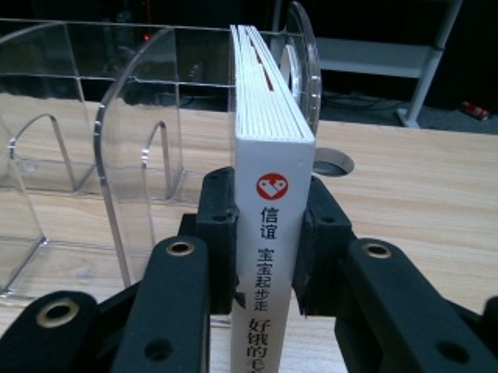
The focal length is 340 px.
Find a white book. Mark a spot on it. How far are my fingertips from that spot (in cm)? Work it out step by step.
Where the fingertips would meet: at (258, 206), depth ≈ 11.2 cm
White book: at (274, 142), depth ≈ 7.2 cm
Forward = object depth − fingertip depth = 7.2 − 11.2 = -4.0 cm
Right of the fingertips ≈ 0.0 cm
Down from the fingertips ≈ -1.6 cm
Distance = √(forward² + right² + down²) = √((-4.0)² + 0.0² + (-1.6)²) = 4.3 cm
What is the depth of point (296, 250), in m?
0.085
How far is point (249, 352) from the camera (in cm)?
10.1
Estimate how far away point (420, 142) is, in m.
0.363
